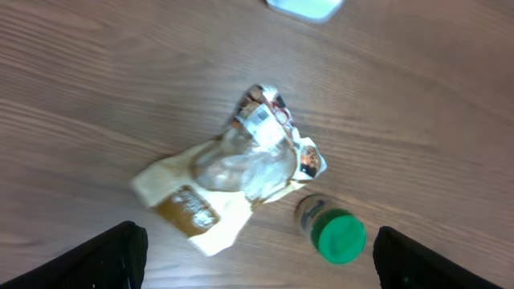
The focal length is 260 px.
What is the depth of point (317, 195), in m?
0.403
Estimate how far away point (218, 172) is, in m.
0.337
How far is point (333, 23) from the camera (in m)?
0.376
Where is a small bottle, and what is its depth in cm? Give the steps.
Location: (334, 229)
Edges: (302, 199), (357, 254)
Size in pixels = √((357 − 302)² + (254 − 199)²) = 78 px
True size ≈ 10.3 cm
Depth = focal length × true size / size in pixels = 260 × 10.3 / 78 = 34.3 cm
